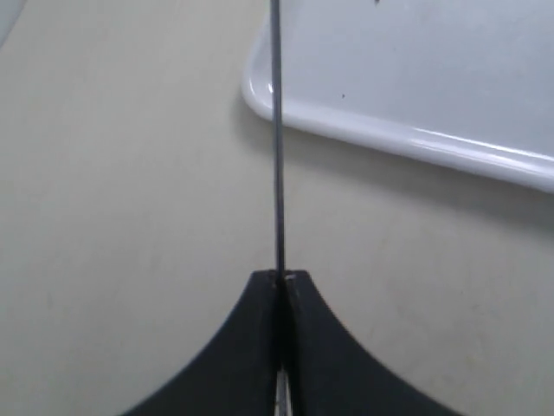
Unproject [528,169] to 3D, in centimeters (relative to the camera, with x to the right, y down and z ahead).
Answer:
(10.8, -0.8, 18.4)

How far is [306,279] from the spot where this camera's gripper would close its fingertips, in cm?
1.5

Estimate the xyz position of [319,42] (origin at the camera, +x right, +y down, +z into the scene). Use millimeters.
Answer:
(25, -83, 245)

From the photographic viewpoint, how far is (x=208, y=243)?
0.761ft

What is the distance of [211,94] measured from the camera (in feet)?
0.860

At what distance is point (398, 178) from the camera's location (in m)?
0.208

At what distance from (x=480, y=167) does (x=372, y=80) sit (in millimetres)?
73

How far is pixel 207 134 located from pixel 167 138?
0.027 metres

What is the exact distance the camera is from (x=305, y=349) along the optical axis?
0.078m

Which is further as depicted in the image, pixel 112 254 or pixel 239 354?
pixel 112 254

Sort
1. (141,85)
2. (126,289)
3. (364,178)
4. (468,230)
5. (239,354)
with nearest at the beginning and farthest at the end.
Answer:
(239,354) < (468,230) < (364,178) < (126,289) < (141,85)

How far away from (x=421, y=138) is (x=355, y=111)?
0.038 meters

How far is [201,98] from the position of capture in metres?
0.264

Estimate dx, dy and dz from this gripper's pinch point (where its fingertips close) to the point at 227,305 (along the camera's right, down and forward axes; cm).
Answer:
(-2.6, 2.7, 9.8)

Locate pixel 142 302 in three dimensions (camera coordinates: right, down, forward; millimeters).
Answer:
(-73, 62, 234)

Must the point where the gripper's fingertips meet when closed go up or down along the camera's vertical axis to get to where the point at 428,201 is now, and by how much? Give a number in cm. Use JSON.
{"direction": "up", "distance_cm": 2.6}

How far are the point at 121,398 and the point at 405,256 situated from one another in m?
0.161

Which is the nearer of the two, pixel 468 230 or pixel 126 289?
pixel 468 230

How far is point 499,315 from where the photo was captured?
178 mm

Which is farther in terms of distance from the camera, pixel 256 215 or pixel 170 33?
pixel 170 33

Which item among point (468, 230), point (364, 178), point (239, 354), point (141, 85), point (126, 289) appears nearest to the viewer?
point (239, 354)

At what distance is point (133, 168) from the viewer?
26.4cm

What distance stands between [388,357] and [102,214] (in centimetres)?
18.1

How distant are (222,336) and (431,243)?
0.138 meters

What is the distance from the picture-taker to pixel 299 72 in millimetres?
244

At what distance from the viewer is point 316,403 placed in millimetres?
60

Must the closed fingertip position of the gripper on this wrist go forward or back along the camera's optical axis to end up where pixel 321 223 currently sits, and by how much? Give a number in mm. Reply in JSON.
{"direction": "forward", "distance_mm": 94}
